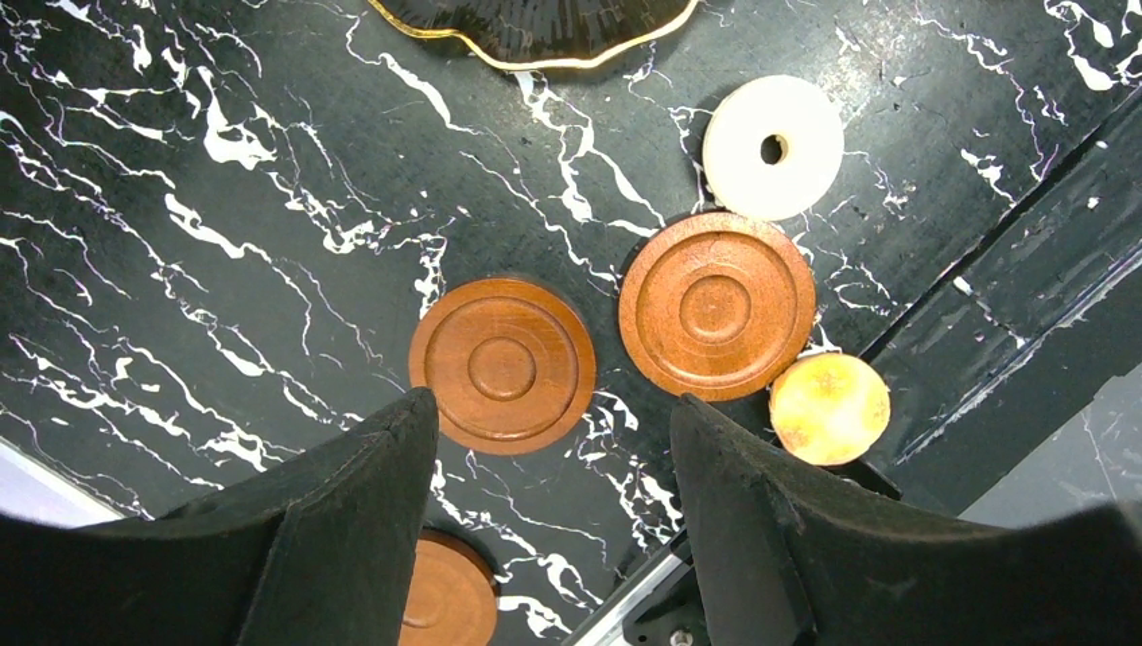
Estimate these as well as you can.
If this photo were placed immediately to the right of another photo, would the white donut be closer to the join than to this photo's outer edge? no
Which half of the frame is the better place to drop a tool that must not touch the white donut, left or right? left
